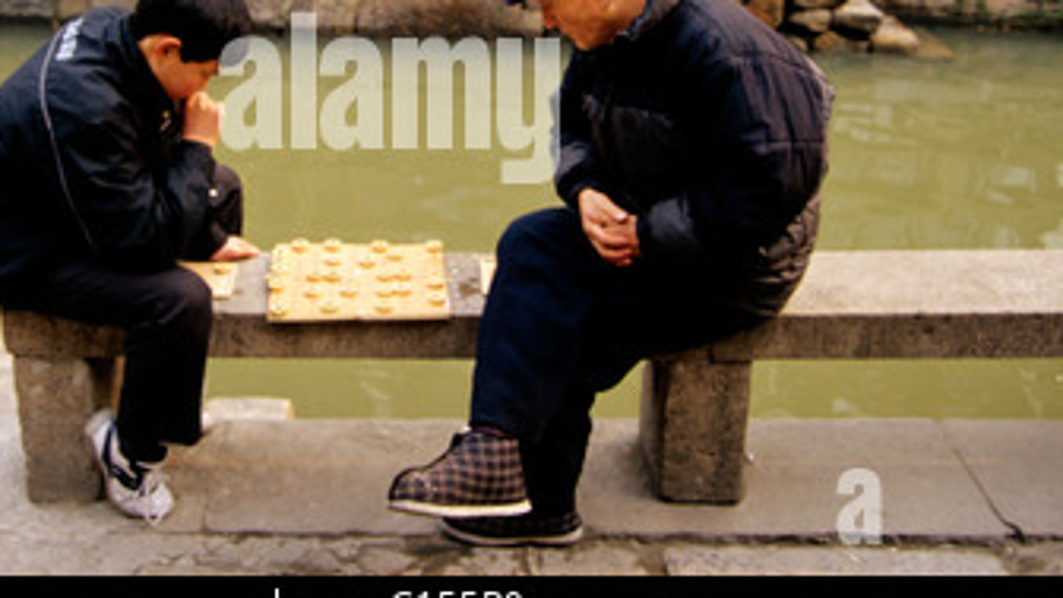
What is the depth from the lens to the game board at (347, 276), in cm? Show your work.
Edges: (266, 282), (448, 279)
Physical size across the view ≈ 39.6 cm
Size in the image = √((448 - 266)² + (282 - 279)²) = 182 px
Focal length ≈ 1340 px
Depth = focal length · physical size / size in the image = 1340 · 39.6 / 182 = 291.6 cm
